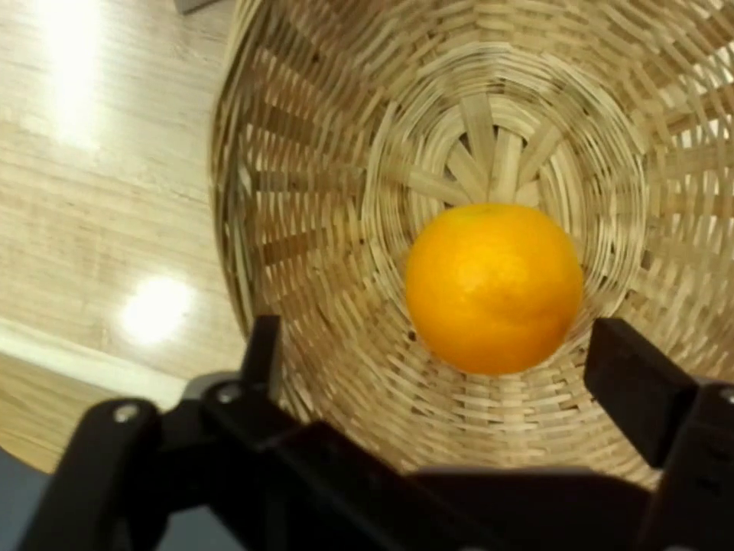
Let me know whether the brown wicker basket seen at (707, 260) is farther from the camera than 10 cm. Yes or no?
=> Yes.
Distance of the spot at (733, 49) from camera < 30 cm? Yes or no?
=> Yes.
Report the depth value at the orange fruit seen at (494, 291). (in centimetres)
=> 16.3 cm.
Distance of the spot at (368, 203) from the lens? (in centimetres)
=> 21.3 cm.
